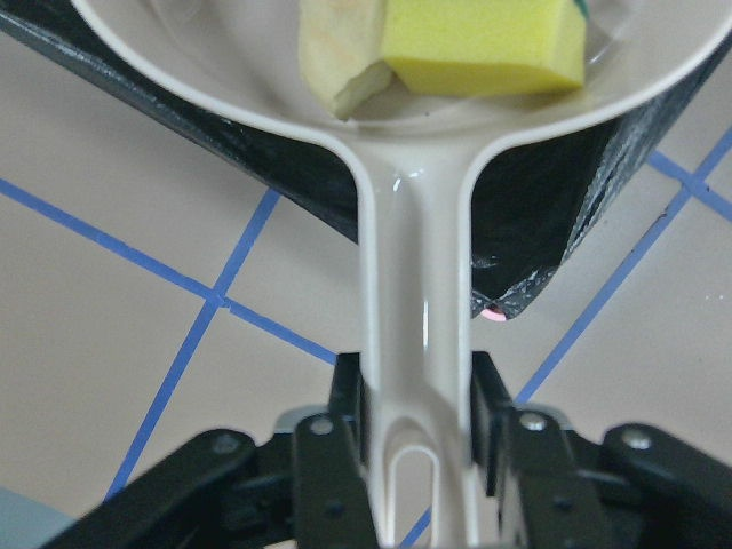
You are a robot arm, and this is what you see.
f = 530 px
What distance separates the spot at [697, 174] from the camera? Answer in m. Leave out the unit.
0.353
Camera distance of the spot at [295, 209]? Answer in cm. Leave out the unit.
36.1
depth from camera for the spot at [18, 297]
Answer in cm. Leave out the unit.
38.7
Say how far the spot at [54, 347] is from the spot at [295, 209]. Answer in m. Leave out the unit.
0.212
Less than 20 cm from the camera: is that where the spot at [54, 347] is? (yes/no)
no
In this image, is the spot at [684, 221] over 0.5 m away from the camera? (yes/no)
no
